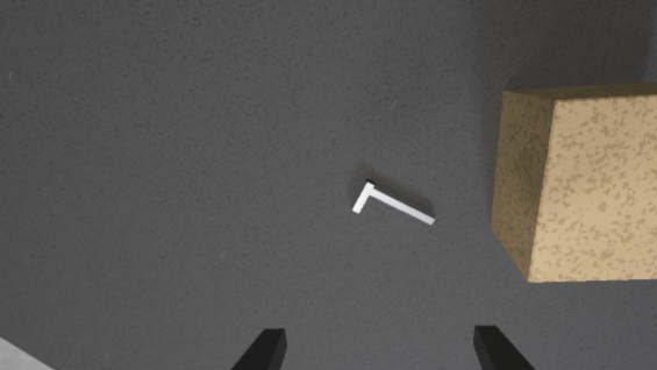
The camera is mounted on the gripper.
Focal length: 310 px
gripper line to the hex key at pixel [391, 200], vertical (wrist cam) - 0.016 metres up.
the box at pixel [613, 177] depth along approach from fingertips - 0.041 metres.
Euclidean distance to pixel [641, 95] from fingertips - 0.139 metres.
